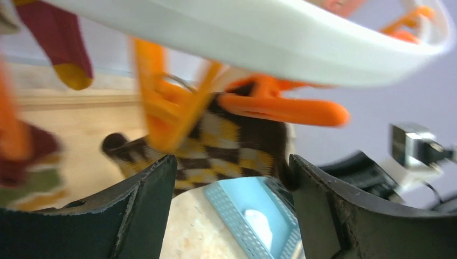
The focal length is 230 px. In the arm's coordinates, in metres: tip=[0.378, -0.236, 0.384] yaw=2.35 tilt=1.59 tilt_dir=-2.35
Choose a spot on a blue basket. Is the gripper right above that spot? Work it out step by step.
Blue basket: at (230, 204)
Going straight down, the gripper lands at: (232, 159)
Gap right in the image ≈ 0.236 m
Gap up in the image ≈ 0.139 m (measured parallel to the ground, though from here the point appears below the landing spot)
Image right, in the arm's axes = (cos(yaw), sin(yaw)) = (cos(2.35), sin(2.35)) = (-0.703, 0.711)
Image up, in the arm's axes = (-sin(yaw), cos(yaw)) = (-0.711, -0.703)
Move = gap right × image right + gap up × image up = 0.236 × (-0.703, 0.711) + 0.139 × (-0.711, -0.703) = (-0.265, 0.070) m
Goal = tip + move = (0.378, -0.236) + (-0.265, 0.070) = (0.113, -0.166) m
Length of the move = √((-0.265)² + 0.070²) = 0.274 m
Lined up (within 0.02 m)? 0.274 ≥ 0.02, so no
